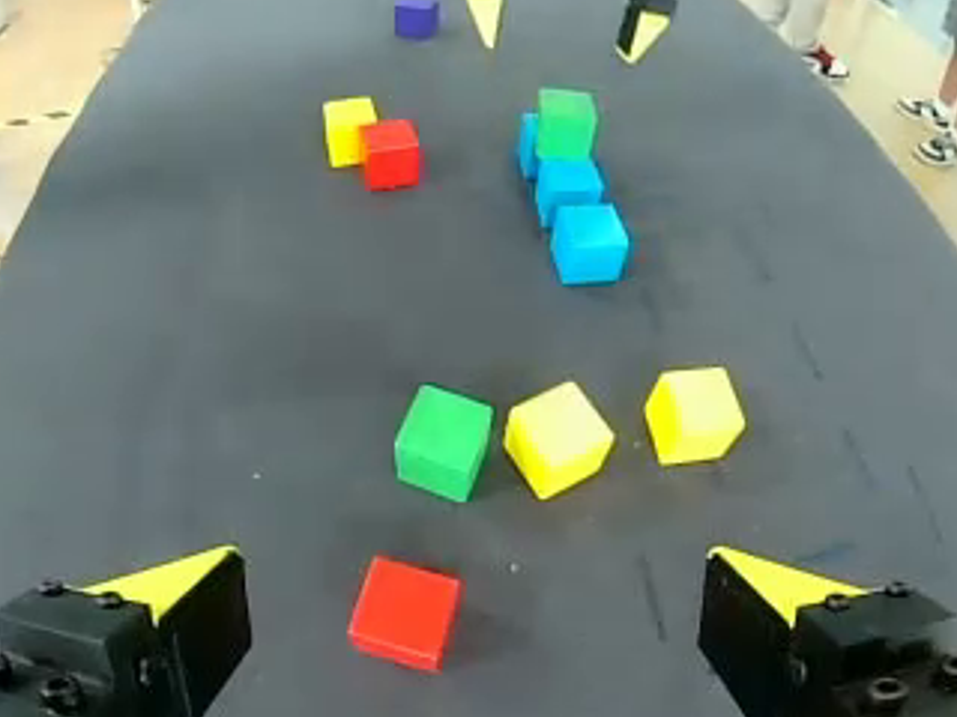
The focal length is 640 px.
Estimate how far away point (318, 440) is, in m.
0.259
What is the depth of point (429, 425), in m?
0.235
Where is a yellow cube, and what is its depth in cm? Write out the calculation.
Position in the image: (695, 416)
Edges: (690, 372), (701, 458)
Size in pixels = √((701 − 690)² + (458 − 372)²) = 87 px
Physical size ≈ 3.7 cm
Distance = focal length × physical size ÷ size in pixels = 640 × 3.7 ÷ 87 = 27.2 cm
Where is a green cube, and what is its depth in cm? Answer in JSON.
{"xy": [441, 440], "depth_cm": 23.2}
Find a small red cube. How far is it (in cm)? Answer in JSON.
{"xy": [408, 604], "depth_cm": 19.2}
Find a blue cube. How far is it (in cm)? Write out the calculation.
Position in the image: (587, 231)
Edges: (589, 204), (589, 282)
Size in pixels = 282 − 204 = 78 px
Physical size ≈ 4.0 cm
Distance = focal length × physical size ÷ size in pixels = 640 × 4.0 ÷ 78 = 32.8 cm
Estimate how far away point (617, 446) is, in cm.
27.1
